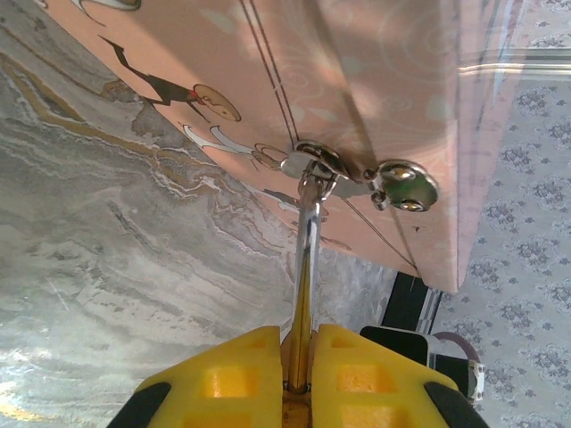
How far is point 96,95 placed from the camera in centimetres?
9.0

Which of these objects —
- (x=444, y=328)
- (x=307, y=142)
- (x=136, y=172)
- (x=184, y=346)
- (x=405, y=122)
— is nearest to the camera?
(x=405, y=122)

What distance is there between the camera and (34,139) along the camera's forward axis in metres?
0.081

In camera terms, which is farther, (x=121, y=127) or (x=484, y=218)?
(x=484, y=218)

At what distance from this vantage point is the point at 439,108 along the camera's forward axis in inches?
2.16

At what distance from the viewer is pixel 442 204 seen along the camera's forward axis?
0.085 m

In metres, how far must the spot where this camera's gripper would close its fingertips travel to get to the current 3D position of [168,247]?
0.058

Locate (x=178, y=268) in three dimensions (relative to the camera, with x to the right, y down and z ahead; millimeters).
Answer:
(-41, 20, 129)

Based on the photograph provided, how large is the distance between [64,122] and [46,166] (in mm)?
12

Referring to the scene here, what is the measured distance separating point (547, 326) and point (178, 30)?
28.43 inches

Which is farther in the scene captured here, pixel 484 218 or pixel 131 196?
pixel 484 218

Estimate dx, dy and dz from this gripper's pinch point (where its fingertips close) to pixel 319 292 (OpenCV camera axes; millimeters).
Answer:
(20, 20, 155)

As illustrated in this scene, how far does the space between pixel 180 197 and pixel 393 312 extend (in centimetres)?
38.2

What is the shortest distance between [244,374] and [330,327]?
0.025m

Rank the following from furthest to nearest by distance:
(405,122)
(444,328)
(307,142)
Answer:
(444,328) > (307,142) > (405,122)

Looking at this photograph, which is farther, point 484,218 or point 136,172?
point 484,218

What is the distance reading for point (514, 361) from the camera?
1.931ft

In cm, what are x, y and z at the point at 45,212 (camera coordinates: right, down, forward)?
(-6.1, 0.0, 8.7)

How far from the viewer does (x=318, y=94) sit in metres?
0.063

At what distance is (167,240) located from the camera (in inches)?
4.79

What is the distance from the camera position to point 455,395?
0.058m

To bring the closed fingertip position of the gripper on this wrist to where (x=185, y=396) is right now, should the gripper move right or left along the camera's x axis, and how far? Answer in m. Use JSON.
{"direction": "left", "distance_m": 0.019}

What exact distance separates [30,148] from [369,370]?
90mm

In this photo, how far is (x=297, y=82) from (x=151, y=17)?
0.029m

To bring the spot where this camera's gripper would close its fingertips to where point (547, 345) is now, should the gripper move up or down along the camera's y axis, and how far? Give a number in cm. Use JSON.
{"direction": "down", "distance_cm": 18.2}

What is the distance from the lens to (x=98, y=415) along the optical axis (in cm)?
11.5

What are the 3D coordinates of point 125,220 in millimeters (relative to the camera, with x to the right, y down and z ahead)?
(-50, 2, 106)
